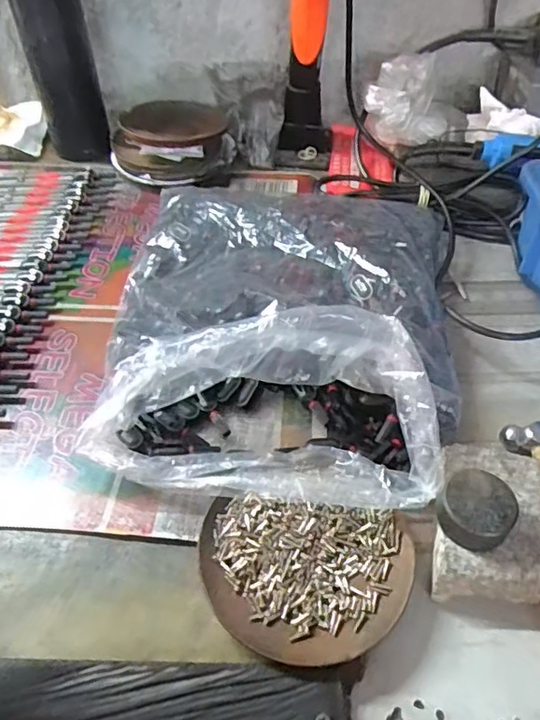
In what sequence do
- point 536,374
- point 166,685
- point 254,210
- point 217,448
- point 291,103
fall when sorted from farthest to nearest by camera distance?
1. point 291,103
2. point 254,210
3. point 536,374
4. point 217,448
5. point 166,685

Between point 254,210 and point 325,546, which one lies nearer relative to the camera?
point 325,546

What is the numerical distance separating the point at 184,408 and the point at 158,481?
0.062 meters

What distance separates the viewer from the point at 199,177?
23.12 inches

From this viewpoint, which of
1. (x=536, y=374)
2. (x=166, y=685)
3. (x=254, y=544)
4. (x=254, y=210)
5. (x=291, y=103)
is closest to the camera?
(x=166, y=685)

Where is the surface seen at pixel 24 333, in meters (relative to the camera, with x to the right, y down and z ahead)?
(-0.189, -0.020, 0.432)

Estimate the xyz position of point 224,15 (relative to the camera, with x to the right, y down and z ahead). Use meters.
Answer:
(-0.047, -0.361, 0.574)

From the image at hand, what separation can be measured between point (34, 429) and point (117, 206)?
269 millimetres

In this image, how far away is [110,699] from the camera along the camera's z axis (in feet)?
0.876

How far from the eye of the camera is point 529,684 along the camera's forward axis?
0.279 meters

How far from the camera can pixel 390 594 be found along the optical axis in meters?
0.295

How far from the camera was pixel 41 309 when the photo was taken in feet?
1.481

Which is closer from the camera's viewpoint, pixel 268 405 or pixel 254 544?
pixel 254 544

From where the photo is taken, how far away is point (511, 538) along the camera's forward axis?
0.298 metres

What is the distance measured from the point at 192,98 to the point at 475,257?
36.1 centimetres

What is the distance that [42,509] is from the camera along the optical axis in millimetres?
338

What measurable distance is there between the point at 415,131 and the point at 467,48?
0.391 feet

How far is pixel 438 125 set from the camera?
58.6 cm

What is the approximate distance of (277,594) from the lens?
296mm

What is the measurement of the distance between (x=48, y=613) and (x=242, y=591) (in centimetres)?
10.4

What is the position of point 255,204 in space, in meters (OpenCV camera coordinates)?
(-0.013, -0.139, 0.494)

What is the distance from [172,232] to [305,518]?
10.99 inches

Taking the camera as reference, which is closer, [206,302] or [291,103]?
[206,302]
